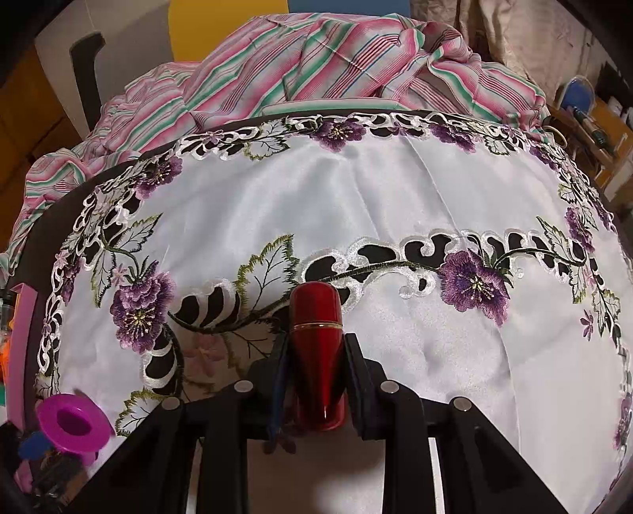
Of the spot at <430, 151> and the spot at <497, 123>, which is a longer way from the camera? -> spot at <497, 123>
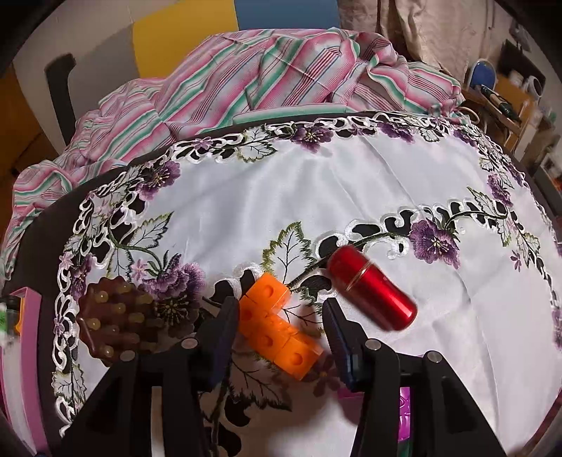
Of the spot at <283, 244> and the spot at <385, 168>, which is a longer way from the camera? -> spot at <385, 168>
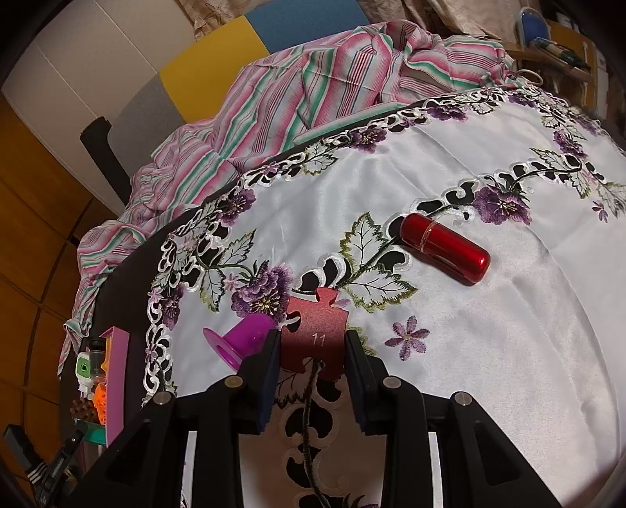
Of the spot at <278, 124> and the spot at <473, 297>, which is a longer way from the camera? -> spot at <278, 124>
